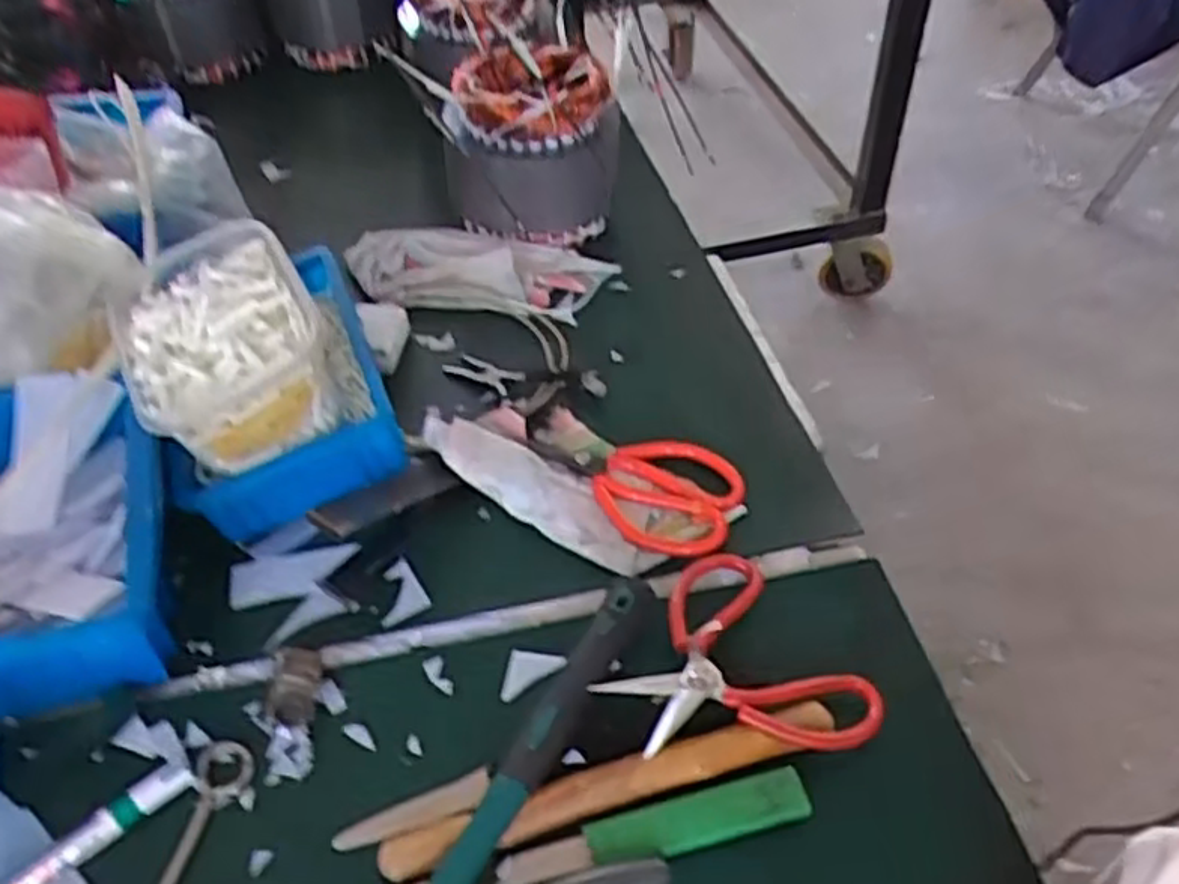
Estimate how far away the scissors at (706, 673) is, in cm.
55.3
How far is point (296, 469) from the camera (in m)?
0.592
